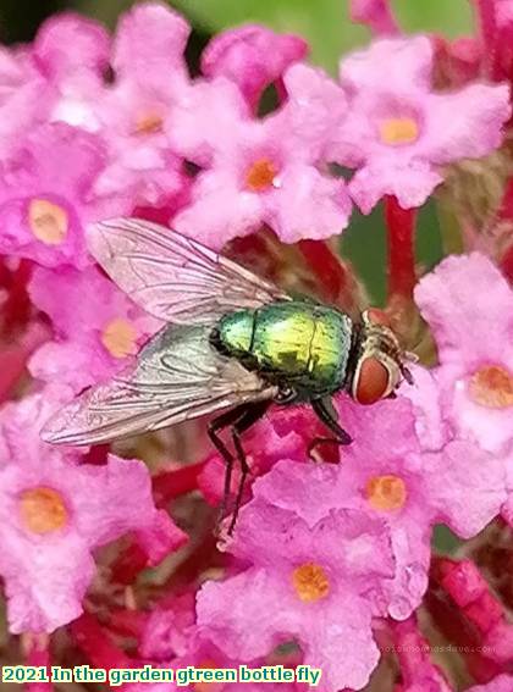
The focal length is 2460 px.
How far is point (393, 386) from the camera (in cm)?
8.0
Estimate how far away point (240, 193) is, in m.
0.09
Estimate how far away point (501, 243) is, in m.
0.09
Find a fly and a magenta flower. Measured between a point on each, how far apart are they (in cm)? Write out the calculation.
Fly: pixel (224, 350), depth ≈ 8.0 cm
Magenta flower: pixel (395, 488), depth ≈ 8.1 cm
Difference across the image ≈ 0.7 cm
Depth difference = 8.1 − 8.0 = 0.1 cm
Straight-line distance = √(difference across the image² + depth difference²) = √(0.7² + 0.1²) = 0.7 cm
